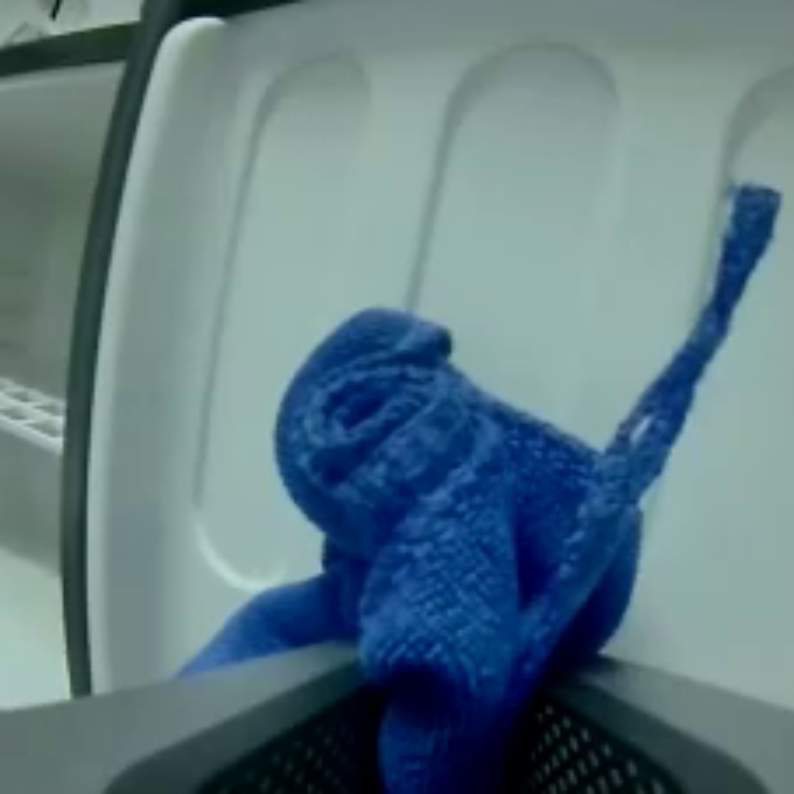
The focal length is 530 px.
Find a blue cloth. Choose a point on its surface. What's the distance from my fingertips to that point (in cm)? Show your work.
Where the fingertips would meet: at (422, 628), depth ~ 10.7 cm
Blue cloth: at (484, 536), depth ~ 8.4 cm
Forward = object depth - fingertip depth = 8.4 - 10.7 = -2.3 cm
Right of the fingertips ~ 1.2 cm
Down from the fingertips ~ -2.7 cm
Straight-line distance = sqrt(forward**2 + right**2 + down**2) = sqrt((-2.3)**2 + 1.2**2 + (-2.7)**2) = 3.7 cm
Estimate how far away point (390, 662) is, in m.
0.077
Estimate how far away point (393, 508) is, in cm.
8.9
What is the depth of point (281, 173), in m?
0.131
